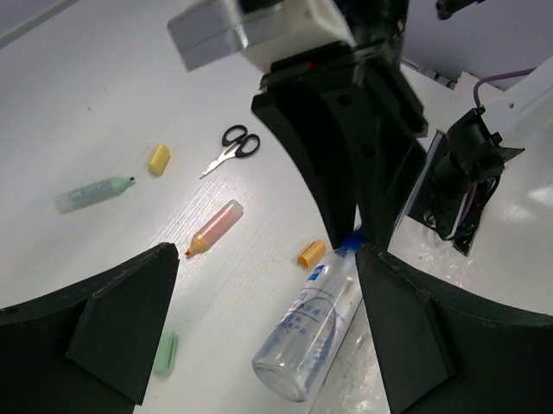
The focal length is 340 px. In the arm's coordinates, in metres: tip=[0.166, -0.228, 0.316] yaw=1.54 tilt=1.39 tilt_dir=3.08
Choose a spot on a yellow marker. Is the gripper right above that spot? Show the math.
Yellow marker: pixel (158, 159)
Going straight down, the gripper lands at: (241, 341)
Error right in the image ≈ -0.133 m
Error up in the image ≈ 0.242 m
Image right, in the arm's axes = (cos(yaw), sin(yaw)) = (cos(1.54), sin(1.54)) = (0.031, 1.000)
Image up, in the arm's axes = (-sin(yaw), cos(yaw)) = (-1.000, 0.031)
Move = error right × image right + error up × image up = -0.133 × (0.031, 1.000) + 0.242 × (-1.000, 0.031) = (-0.246, -0.125) m
Goal = tip + move = (0.166, -0.228) + (-0.246, -0.125) = (-0.080, -0.353) m
Distance to move = √((-0.246)² + (-0.125)²) = 0.276 m
Lined up (within 0.02 m)? 0.276 ≥ 0.02, so no
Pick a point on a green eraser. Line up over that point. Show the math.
Green eraser: pixel (164, 362)
Going straight down, the gripper lands at: (241, 341)
Error right in the image ≈ -0.085 m
Error up in the image ≈ -0.027 m
Image right, in the arm's axes = (cos(yaw), sin(yaw)) = (cos(1.54), sin(1.54)) = (0.031, 1.000)
Image up, in the arm's axes = (-sin(yaw), cos(yaw)) = (-1.000, 0.031)
Move = error right × image right + error up × image up = -0.085 × (0.031, 1.000) + (-0.027) × (-1.000, 0.031) = (0.024, -0.086) m
Goal = tip + move = (0.166, -0.228) + (0.024, -0.086) = (0.190, -0.314) m
Distance to move = √(0.024² + (-0.086)²) = 0.089 m
Lined up already (within 0.02 m)? 0.089 ≥ 0.02, so no
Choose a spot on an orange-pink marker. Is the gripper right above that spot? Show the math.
Orange-pink marker: pixel (229, 215)
Going straight down, the gripper lands at: (241, 341)
Error right in the image ≈ -0.025 m
Error up in the image ≈ 0.164 m
Image right, in the arm's axes = (cos(yaw), sin(yaw)) = (cos(1.54), sin(1.54)) = (0.031, 1.000)
Image up, in the arm's axes = (-sin(yaw), cos(yaw)) = (-1.000, 0.031)
Move = error right × image right + error up × image up = -0.025 × (0.031, 1.000) + 0.164 × (-1.000, 0.031) = (-0.165, -0.020) m
Goal = tip + move = (0.166, -0.228) + (-0.165, -0.020) = (0.001, -0.248) m
Distance to move = √((-0.165)² + (-0.020)²) = 0.166 m
Lined up (within 0.02 m)? 0.166 ≥ 0.02, so no
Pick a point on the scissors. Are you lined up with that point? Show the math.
Scissors: pixel (235, 146)
Going straight down, the gripper lands at: (241, 341)
Error right in the image ≈ -0.023 m
Error up in the image ≈ 0.291 m
Image right, in the arm's axes = (cos(yaw), sin(yaw)) = (cos(1.54), sin(1.54)) = (0.031, 1.000)
Image up, in the arm's axes = (-sin(yaw), cos(yaw)) = (-1.000, 0.031)
Move = error right × image right + error up × image up = -0.023 × (0.031, 1.000) + 0.291 × (-1.000, 0.031) = (-0.292, -0.014) m
Goal = tip + move = (0.166, -0.228) + (-0.292, -0.014) = (-0.126, -0.242) m
Distance to move = √((-0.292)² + (-0.014)²) = 0.292 m
Lined up (within 0.02 m)? 0.292 ≥ 0.02, so no
